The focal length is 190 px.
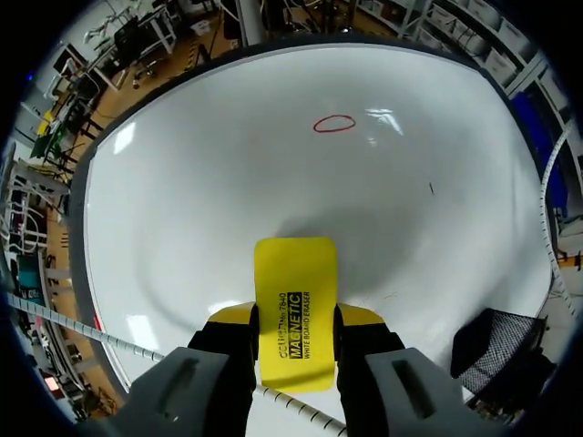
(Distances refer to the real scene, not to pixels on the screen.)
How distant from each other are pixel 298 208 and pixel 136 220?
17.4 cm

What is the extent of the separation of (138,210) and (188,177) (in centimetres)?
7.5

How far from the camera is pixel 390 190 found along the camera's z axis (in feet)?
0.48

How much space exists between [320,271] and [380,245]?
0.226ft

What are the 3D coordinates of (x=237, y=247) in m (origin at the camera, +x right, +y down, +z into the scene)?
(-0.046, 0.019, 0.146)

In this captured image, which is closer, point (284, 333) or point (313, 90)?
point (284, 333)

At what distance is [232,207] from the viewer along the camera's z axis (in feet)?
0.49

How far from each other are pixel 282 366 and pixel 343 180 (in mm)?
139

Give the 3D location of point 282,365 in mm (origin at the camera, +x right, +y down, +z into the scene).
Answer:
(-8, 81, 87)

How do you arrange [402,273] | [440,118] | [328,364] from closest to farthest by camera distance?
[328,364] → [402,273] → [440,118]

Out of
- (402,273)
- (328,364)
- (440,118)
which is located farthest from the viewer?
(440,118)

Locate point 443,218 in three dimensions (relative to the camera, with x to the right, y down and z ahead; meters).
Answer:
(0.137, -0.004, 0.141)

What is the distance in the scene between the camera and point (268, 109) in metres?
0.16

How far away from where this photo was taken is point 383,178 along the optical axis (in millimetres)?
149

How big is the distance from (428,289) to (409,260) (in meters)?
0.04

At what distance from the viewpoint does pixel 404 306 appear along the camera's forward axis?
0.13 meters

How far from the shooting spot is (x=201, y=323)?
0.14 m

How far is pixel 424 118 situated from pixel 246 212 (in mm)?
215

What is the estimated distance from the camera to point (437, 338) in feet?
0.41

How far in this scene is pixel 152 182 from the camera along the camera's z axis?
159 mm

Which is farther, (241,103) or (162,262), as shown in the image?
(241,103)

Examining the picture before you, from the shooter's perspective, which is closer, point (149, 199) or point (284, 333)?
point (284, 333)

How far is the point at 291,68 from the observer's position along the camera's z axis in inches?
6.83
